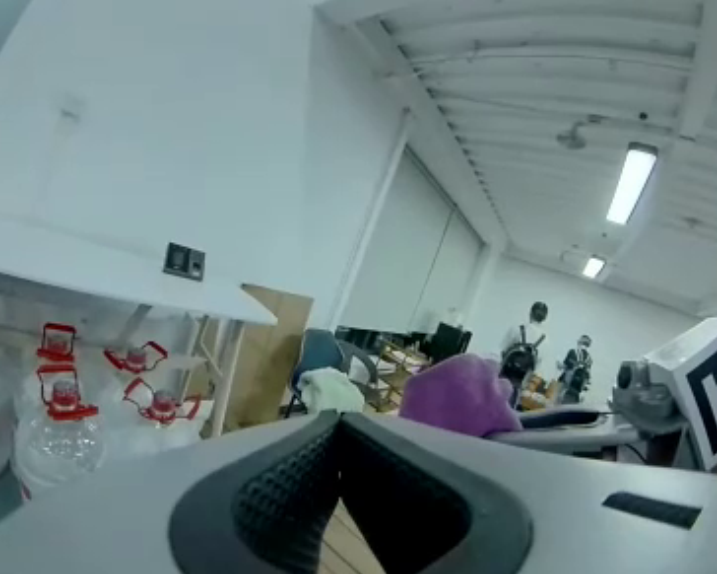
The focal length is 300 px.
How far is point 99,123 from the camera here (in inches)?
33.96

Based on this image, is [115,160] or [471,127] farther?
[471,127]

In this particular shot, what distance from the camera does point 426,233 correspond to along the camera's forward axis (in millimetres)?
3598

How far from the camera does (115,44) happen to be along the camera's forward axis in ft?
2.55

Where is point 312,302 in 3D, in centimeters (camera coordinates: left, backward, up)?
(34.1, -217.3, -11.8)

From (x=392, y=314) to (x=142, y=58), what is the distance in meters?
3.24

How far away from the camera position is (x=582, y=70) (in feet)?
4.57

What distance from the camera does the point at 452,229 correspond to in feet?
13.71

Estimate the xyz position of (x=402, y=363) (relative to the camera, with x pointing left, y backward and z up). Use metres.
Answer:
(-0.471, -3.092, -0.812)

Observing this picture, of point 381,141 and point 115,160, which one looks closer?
point 115,160

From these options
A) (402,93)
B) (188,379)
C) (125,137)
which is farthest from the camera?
(402,93)

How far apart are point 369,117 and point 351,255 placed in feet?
3.57

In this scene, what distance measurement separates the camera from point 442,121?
8.477 feet

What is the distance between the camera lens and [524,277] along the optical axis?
520.2 cm

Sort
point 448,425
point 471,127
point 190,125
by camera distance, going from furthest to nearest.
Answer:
point 471,127 → point 190,125 → point 448,425

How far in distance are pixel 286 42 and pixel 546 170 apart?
2.76 meters

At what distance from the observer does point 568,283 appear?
4.80 metres

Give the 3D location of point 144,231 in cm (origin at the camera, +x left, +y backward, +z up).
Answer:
(98.3, -116.2, 25.1)

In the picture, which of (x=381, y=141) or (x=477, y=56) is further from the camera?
(x=381, y=141)

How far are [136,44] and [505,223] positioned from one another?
5.18m

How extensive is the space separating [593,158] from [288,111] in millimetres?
2612

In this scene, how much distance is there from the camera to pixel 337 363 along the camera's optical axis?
2.25m

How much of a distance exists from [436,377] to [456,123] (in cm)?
307.7
